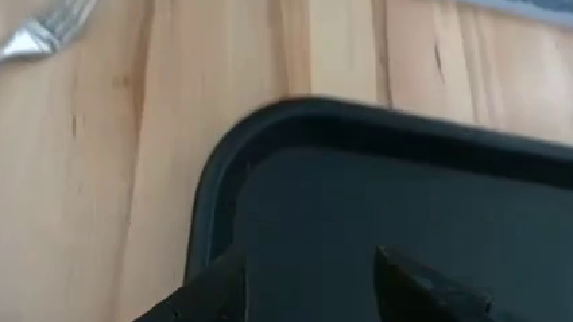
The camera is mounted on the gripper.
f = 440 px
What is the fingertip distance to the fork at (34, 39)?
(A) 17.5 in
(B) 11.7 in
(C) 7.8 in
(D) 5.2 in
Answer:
C
